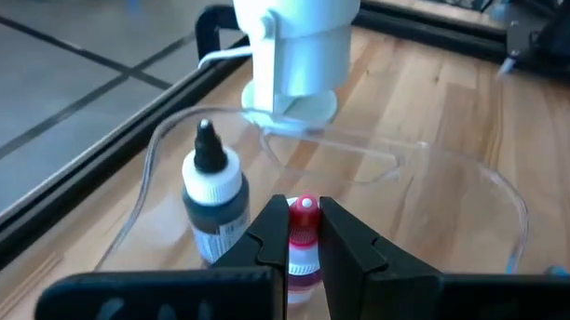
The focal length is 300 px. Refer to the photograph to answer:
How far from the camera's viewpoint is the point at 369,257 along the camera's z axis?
0.211 ft

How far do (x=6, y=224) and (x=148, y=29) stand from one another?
2437 mm

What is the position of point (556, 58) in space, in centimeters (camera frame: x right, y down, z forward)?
(35.9, -13.5, 39.9)

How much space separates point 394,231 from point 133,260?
19.6cm

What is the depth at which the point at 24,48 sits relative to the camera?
1.969 metres

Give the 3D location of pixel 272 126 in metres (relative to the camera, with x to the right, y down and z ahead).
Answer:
(-0.013, -0.033, 0.306)

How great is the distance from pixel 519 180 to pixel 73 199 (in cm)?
39.0

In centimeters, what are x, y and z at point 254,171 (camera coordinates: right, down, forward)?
(-2.7, 1.1, 27.3)

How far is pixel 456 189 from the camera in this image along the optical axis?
0.271 meters

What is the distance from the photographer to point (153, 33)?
2.210 m

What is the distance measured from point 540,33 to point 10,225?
62.3cm

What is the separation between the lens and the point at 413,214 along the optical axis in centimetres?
25.0

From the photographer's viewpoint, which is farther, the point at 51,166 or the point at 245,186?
the point at 51,166

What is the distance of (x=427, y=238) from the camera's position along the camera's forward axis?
0.235 meters

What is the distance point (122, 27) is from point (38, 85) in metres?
0.806

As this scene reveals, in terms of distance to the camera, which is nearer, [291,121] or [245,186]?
[245,186]

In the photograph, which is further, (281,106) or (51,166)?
(51,166)

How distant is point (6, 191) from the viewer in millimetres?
1215

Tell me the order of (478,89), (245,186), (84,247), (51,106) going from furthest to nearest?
(51,106)
(478,89)
(84,247)
(245,186)

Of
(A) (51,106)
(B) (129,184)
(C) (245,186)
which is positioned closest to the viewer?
(C) (245,186)

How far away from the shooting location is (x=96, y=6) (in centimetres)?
247.0

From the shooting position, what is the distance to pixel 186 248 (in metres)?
0.220

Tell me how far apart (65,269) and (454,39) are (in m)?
0.532
